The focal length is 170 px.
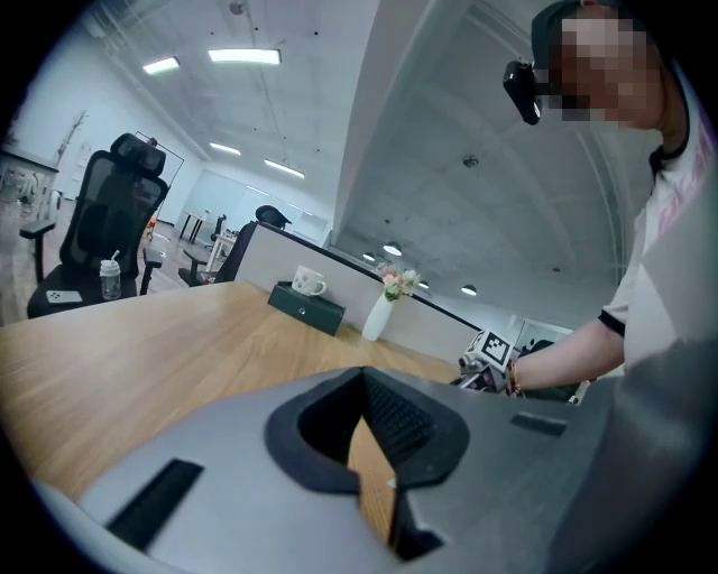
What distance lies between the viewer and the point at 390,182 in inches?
137.25

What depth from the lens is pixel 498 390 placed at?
0.217 meters

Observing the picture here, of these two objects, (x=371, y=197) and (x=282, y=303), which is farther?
(x=371, y=197)

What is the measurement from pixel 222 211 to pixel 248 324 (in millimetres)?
5642

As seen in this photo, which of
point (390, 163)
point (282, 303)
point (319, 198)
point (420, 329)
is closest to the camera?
point (282, 303)

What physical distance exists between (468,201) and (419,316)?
11.347ft

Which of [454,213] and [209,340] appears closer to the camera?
[209,340]

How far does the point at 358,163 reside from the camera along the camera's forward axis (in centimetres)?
164.5

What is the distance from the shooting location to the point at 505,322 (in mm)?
4592

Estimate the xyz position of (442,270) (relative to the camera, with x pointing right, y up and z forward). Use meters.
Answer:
(3.054, 0.515, 5.891)

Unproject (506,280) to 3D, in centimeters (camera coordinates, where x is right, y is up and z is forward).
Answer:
(468.2, 12.1, 441.9)

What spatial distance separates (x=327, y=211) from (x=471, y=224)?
13.060 ft

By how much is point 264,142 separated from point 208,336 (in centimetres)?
529.2

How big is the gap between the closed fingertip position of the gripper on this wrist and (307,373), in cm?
22.1

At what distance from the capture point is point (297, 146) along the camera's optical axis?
3.224m

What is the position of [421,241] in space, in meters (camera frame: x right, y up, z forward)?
(1.989, 1.405, 5.237)

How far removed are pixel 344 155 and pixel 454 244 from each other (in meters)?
4.203

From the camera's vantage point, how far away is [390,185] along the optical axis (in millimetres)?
3583

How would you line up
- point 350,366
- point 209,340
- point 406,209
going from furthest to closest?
1. point 406,209
2. point 350,366
3. point 209,340

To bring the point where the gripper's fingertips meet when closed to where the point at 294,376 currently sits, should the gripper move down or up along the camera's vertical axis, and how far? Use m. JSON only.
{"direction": "down", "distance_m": 0.098}

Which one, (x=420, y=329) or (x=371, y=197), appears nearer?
(x=420, y=329)

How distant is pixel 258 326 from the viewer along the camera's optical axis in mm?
342

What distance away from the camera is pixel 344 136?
2692mm

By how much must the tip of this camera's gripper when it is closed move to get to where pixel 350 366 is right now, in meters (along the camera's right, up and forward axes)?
(-0.031, -0.140, 0.266)

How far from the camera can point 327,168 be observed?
12.555ft

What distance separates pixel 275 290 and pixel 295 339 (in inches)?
8.00

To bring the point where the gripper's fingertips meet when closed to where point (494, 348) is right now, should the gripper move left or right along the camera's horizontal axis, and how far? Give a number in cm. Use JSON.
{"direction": "right", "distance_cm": 24.0}
